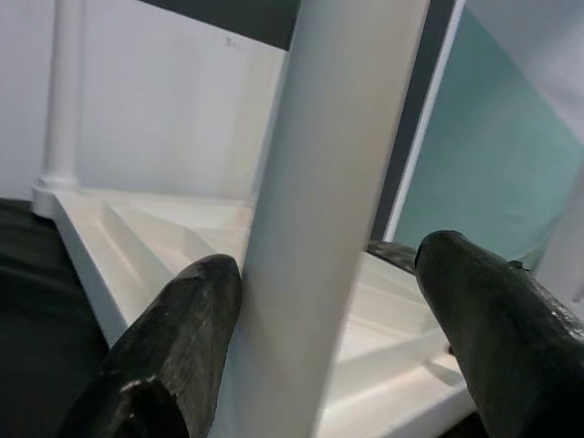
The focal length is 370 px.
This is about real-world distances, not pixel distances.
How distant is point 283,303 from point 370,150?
4.3cm

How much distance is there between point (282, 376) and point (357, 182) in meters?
0.051

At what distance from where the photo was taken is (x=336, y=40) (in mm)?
87

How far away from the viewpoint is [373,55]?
88 millimetres

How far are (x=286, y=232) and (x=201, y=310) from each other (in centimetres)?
3.0

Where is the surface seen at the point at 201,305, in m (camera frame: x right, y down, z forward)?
(-0.018, 0.017, 0.071)

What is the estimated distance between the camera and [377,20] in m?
0.085

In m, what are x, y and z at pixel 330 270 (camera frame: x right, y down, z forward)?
(0.009, 0.013, 0.093)

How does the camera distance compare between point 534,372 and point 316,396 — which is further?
point 316,396

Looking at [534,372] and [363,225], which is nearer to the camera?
[534,372]

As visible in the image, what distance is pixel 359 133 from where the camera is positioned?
0.292 ft

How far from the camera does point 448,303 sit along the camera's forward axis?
0.084 meters

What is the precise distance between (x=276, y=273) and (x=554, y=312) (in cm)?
5.7

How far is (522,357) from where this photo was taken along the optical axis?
0.061 m

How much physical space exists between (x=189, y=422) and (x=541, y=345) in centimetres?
5.9

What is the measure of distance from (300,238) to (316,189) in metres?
0.013

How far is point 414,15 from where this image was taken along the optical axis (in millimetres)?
87

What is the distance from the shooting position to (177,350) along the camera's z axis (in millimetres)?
60

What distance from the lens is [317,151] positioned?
8.8 cm

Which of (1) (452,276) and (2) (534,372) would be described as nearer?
(2) (534,372)

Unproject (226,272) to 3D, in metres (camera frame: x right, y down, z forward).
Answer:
(-0.016, 0.013, 0.088)
